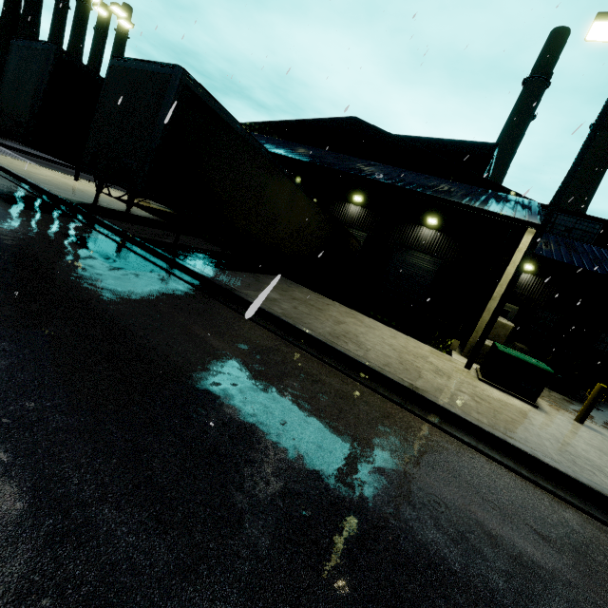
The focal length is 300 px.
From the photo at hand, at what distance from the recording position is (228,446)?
315 centimetres

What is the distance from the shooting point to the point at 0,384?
2846 millimetres

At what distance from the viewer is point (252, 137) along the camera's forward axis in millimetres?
8883

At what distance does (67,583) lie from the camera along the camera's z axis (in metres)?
1.73

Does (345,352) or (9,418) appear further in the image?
(345,352)

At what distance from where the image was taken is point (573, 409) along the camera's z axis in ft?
33.7

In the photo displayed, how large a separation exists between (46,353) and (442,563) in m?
4.63

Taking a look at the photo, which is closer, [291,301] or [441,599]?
[441,599]

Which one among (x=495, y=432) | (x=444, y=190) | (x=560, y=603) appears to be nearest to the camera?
(x=560, y=603)

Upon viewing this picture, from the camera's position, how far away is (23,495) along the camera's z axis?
2.06 meters

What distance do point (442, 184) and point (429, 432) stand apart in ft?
47.8

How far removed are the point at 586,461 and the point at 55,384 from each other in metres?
8.64

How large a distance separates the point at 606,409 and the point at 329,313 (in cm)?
1274

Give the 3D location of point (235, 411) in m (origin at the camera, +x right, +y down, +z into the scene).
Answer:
(-0.85, 1.33, 3.74)

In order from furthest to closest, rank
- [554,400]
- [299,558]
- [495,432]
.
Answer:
1. [554,400]
2. [495,432]
3. [299,558]

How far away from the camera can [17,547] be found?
1796 mm

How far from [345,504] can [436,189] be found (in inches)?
576

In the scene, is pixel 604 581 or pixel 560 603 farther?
pixel 604 581

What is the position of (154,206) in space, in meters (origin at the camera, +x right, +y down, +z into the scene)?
(-10.97, -7.14, 22.28)

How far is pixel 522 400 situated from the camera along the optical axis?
8219 mm

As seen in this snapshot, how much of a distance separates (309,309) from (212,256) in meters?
4.77

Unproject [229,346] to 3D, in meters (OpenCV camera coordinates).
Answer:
(-1.33, 0.75, 5.42)

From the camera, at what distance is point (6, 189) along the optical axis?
35.3 feet
